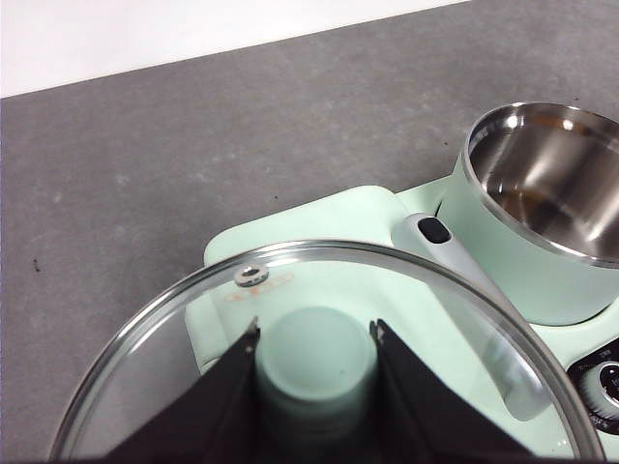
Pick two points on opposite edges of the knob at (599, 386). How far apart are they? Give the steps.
Actual size ≈ 3.3 cm
Edge pixels: (599, 364), (599, 416)
Size in pixels = 416 − 364 = 52 px
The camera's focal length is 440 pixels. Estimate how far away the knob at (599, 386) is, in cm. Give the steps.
Depth = focal length × actual size ÷ size in pixels = 440 × 3.3 ÷ 52 = 27.9 cm
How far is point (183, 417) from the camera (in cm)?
7.6
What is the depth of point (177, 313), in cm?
16.4
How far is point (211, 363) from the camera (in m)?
0.150
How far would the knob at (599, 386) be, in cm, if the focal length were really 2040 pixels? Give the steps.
Depth = focal length × actual size ÷ size in pixels = 2040 × 3.3 ÷ 52 = 129.5 cm
